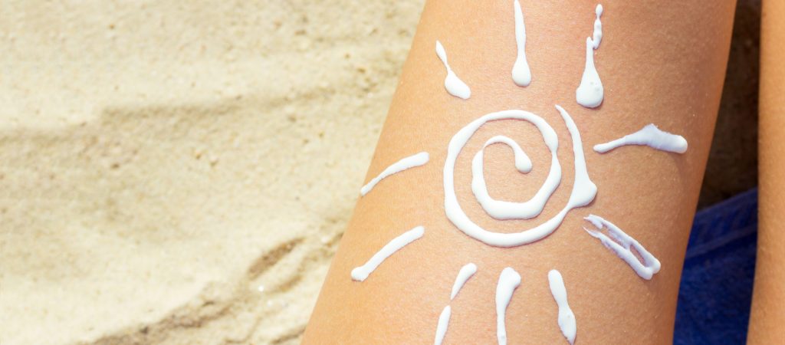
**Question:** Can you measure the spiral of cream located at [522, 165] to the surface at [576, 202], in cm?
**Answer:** Roughly 2.9 cm in a straight line.

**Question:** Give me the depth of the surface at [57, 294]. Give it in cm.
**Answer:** It's roughly 57.6 cm from the lens.

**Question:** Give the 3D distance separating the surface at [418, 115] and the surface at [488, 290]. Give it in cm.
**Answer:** Just about 8.5 cm.

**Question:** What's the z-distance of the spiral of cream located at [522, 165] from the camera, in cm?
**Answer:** I'd estimate 44.7 cm.

